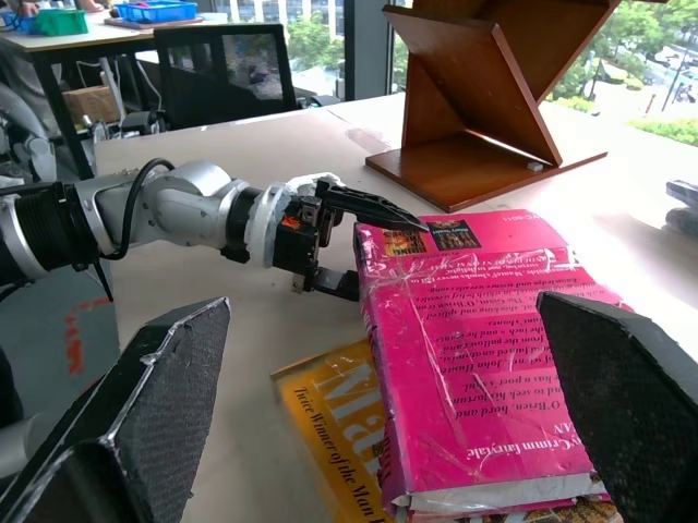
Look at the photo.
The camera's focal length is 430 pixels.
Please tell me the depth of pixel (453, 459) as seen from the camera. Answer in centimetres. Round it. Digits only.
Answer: 17
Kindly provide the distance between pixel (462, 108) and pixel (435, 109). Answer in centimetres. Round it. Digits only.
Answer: 4
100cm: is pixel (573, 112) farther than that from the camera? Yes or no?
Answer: no
